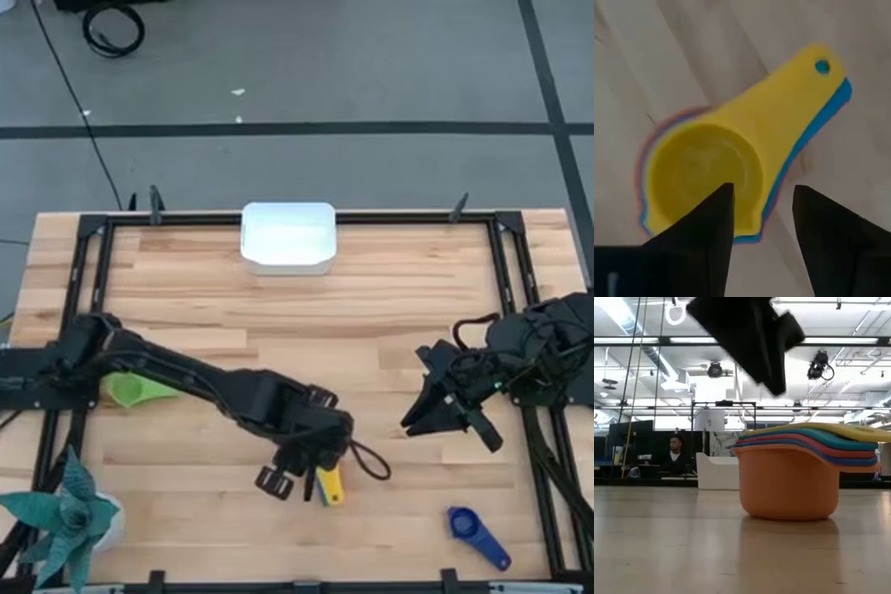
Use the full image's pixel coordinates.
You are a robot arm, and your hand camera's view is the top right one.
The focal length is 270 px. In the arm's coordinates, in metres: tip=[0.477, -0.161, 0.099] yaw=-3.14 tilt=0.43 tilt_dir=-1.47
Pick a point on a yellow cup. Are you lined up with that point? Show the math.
Yellow cup: pixel (724, 165)
Going straight down, the gripper lands at: (765, 190)
Gap right in the picture ~ -0.024 m
Gap up in the picture ~ 0.014 m
Picture right, in the arm's axes = (cos(yaw), sin(yaw)) = (cos(-3.14), sin(-3.14)) = (-1.000, -0.002)
Picture up, in the arm's axes = (-sin(yaw), cos(yaw)) = (0.002, -1.000)
Move = gap right * picture right + gap up * picture up = -0.024 * (-1.000, -0.002) + 0.014 * (0.002, -1.000) = (0.024, -0.014) m
Target = tip + move = (0.477, -0.161) + (0.024, -0.014) = (0.501, -0.175) m
Distance to move = sqrt(0.024**2 + (-0.014)**2) = 0.028 m
Lined up (within 0.02 m)? 0.028 >= 0.02, so no
